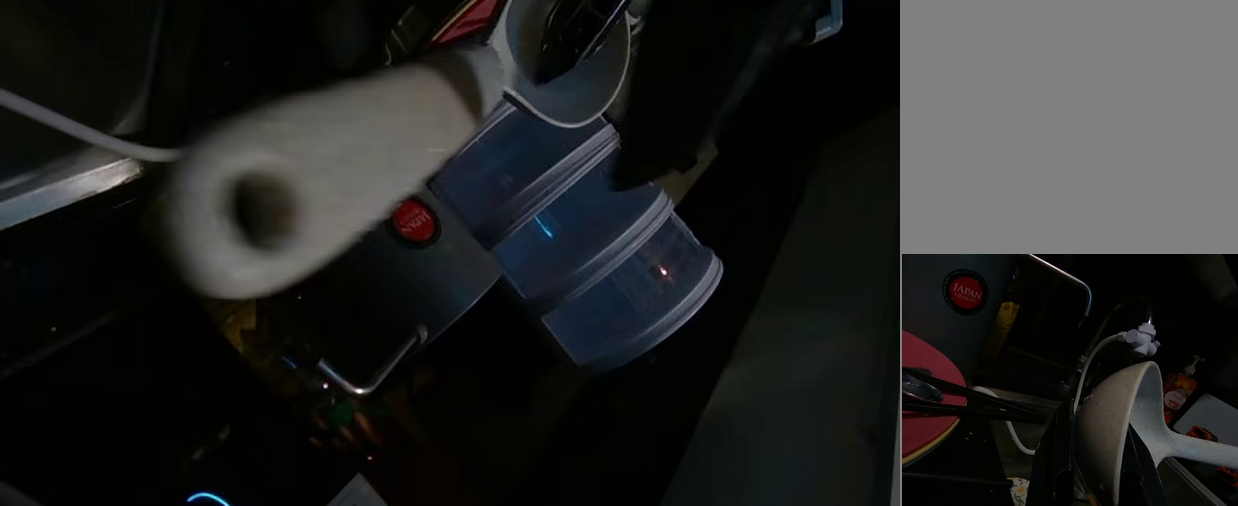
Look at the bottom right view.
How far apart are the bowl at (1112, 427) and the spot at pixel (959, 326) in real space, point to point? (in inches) 9.6 inches.
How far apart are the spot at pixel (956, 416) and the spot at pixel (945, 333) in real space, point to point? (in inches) 5.2 inches.
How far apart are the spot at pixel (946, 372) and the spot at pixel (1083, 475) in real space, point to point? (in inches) 7.5 inches.
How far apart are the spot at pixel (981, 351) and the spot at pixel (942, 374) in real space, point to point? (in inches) 4.1 inches.
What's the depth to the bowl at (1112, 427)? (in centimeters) 6.8 centimeters.
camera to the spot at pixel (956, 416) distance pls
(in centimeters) 15.7 centimeters.
